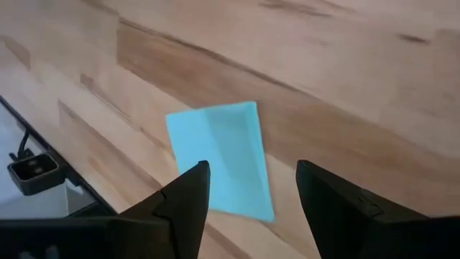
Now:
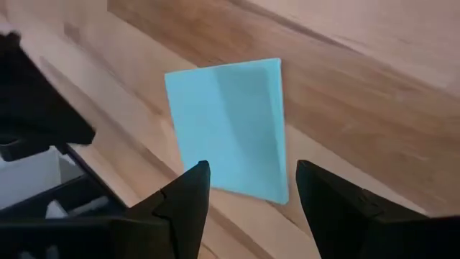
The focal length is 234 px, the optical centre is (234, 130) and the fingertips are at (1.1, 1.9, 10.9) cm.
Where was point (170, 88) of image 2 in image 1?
[170, 126]
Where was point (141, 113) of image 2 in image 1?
[147, 147]
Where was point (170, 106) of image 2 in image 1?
[170, 140]
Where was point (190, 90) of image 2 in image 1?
[187, 127]
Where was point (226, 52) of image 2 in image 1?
[214, 97]
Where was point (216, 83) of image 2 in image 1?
[207, 121]
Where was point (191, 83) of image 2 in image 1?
[188, 122]
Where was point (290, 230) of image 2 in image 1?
[277, 244]
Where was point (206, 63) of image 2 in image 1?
[199, 106]
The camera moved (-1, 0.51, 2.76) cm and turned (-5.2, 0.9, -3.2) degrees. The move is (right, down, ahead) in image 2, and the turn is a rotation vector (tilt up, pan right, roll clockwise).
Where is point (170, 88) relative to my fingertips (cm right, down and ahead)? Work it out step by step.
In image 1: (170, 126)
Lens distortion: small
Corrected for the turn = (170, 126) rotated by (5.2, -0.9, 3.2) degrees = (167, 101)
Disparity in y = 101 - 88 = 13 px
Pixels from centre = 101 - 130 = -29 px
Depth = (focal length · move down - pixels from centre · move ahead) / disparity = (234 · 0.51 - (-29) · 2.76) / 13 = (119.34 - (-80.04)) / 13 = 199.38 / 13 = 15.3 cm
Right of the camera = (x - centre x) · depth / focal length = (170 - 234) · 15.3 / 234 = -4.2 cm
Down from the camera = (y - centre y) · depth / focal length = (88 - 130) · 15.3 / 234 = -2.7 cm
From the fingertips = (right, down, depth) - fingertips = (-4.2, -2.7, 15.3) - (1.1, 1.9, 10.9) = (-5.3, -4.6, 4.4) cm
Is that point where the fingertips would close? no
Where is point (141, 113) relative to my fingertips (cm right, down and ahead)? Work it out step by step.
In image 1: (147, 147)
Lens distortion: small
Corrected for the turn = (147, 147) rotated by (5.2, -0.9, 3.2) degrees = (143, 121)
Disparity in y = 121 - 113 = 8 px, too small to triangulate
Depth ≈ 18.8 cm
Right of the camera = (x - centre x) · depth / focal length = (141 - 234) · 18.8 / 234 = -7.5 cm
Down from the camera = (y - centre y) · depth / focal length = (113 - 130) · 18.8 / 234 = -1.4 cm
From the fingertips = (right, down, depth) - fingertips = (-7.5, -1.4, 18.8) - (1.1, 1.9, 10.9) = (-8.6, -3.3, 7.9) cm
Is that point where the fingertips would close? no
